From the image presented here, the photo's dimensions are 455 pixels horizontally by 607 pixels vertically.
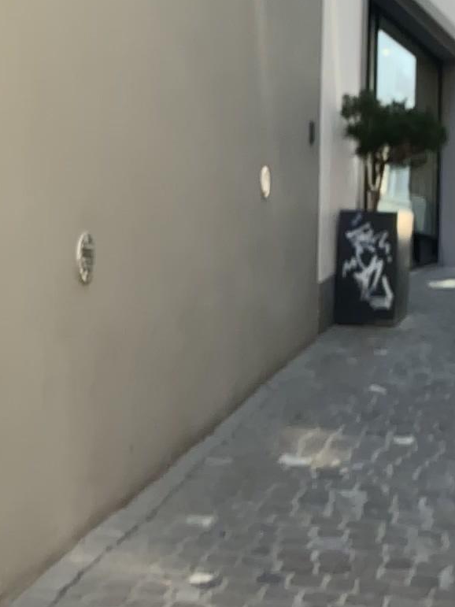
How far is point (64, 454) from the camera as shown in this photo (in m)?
3.70

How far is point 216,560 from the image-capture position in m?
3.67

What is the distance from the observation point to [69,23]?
365cm

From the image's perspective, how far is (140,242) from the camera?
4.44m

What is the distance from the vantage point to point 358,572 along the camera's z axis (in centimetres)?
358

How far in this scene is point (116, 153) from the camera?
4.14m

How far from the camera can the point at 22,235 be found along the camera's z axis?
11.0 ft

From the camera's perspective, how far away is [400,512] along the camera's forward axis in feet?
13.6
